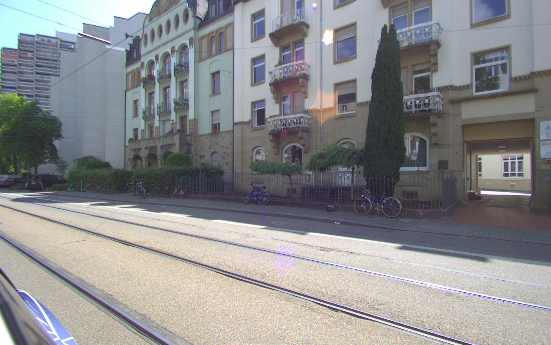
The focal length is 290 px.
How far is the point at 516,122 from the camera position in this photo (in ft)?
44.2

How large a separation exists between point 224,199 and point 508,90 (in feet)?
48.6

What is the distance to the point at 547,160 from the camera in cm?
1214

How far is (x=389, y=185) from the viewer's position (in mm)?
11295

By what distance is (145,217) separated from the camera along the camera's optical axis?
1097 cm

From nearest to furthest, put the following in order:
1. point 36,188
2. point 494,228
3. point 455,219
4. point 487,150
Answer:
point 494,228
point 455,219
point 487,150
point 36,188

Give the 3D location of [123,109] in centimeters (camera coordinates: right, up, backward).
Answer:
(-2166, 878, -4204)

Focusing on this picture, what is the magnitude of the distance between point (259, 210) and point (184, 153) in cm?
1592

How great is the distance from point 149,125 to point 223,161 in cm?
1314

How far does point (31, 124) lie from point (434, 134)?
4833 cm

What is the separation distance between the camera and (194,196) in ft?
58.6

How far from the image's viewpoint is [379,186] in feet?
37.2

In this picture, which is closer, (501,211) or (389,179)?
(389,179)

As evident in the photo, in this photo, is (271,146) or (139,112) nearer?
(271,146)

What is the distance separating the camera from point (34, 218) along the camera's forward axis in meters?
10.7

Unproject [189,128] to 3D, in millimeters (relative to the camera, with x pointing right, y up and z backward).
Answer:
(-7753, 3930, -27288)

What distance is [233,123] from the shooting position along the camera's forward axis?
2422cm

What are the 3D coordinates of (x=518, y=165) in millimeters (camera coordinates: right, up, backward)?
(26318, 661, -30470)

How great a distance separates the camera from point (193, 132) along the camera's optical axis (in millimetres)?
27005

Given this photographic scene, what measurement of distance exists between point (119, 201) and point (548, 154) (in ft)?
74.0

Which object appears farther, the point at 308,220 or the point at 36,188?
the point at 36,188

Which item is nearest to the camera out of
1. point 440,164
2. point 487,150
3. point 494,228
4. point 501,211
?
point 494,228

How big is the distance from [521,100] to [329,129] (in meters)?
9.52
